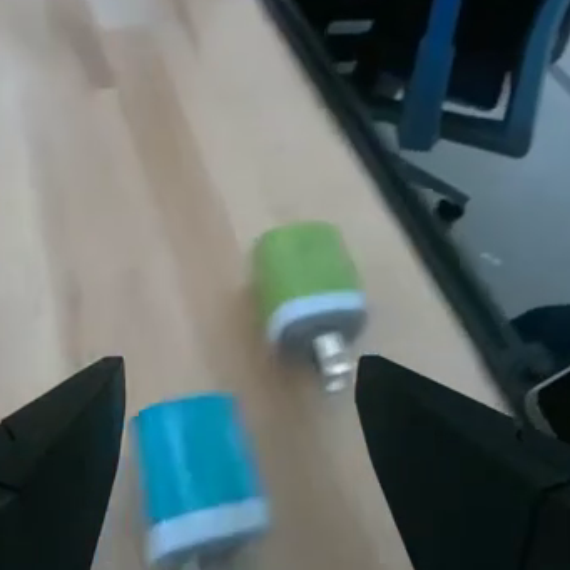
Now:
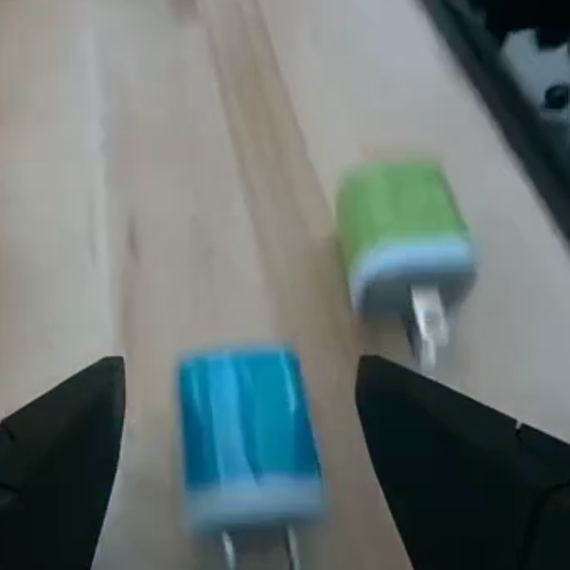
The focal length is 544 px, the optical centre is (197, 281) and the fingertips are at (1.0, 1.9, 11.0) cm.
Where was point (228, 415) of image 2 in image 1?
[182, 454]
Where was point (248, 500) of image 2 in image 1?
[207, 526]
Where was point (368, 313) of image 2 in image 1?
[284, 355]
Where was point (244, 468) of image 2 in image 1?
[202, 500]
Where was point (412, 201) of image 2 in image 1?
[317, 258]
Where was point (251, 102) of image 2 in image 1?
[168, 166]
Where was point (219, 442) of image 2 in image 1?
[179, 477]
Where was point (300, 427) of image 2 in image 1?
[244, 459]
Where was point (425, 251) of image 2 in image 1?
[329, 300]
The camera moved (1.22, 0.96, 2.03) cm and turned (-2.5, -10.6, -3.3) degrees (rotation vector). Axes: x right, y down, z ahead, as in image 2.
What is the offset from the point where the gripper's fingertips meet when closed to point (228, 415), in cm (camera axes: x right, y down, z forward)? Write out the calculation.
Same point in image 1: (182, 454)
Lens distortion: small
With the camera's turn undone = (182, 454) rotated by (2.5, 10.6, 3.3) degrees = (274, 432)
Parallax in x = 274 - 228 = 46 px
Pixels from centre = 274 - 197 = 77 px
Depth = (focal length × move right - pixels from centre × move ahead) / parallax = (544 × 1.22 - 77 × 2.03) / 46 = (663.68 - 156.31) / 46 = 507.37 / 46 = 11.0 cm
Right of the camera = (x - centre x) × depth / focal length = (228 - 197) × 11.0 / 544 = 0.6 cm
Down from the camera = (y - centre y) × depth / focal length = (415 - 281) × 11.0 / 544 = 2.7 cm
Offset = (right, down, depth) - fingertips = (0.6, 2.7, 11.0) - (1.0, 1.9, 11.0) = (-0.4, 0.8, 0.0) cm
If I closed now, would that point be between the fingertips? yes
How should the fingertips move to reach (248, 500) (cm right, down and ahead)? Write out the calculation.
Same point in image 1: (207, 526)
Lens distortion: small
With the camera's turn undone = (207, 526) rotated by (2.5, 10.6, 3.3) degrees = (294, 505)
Parallax in x = 294 - 248 = 46 px
Pixels from centre = 294 - 197 = 97 px
Depth = (focal length × move right - pixels from centre × move ahead) / parallax = (544 × 1.22 - 97 × 2.03) / 46 = (663.68 - 196.91) / 46 = 466.77 / 46 = 10.1 cm
Right of the camera = (x - centre x) × depth / focal length = (248 - 197) × 10.1 / 544 = 0.9 cm
Down from the camera = (y - centre y) × depth / focal length = (500 - 281) × 10.1 / 544 = 4.1 cm
Offset = (right, down, depth) - fingertips = (0.9, 4.1, 10.1) - (1.0, 1.9, 11.0) = (-0.1, 2.2, -0.9) cm
If I closed now, would that point be between the fingertips? no
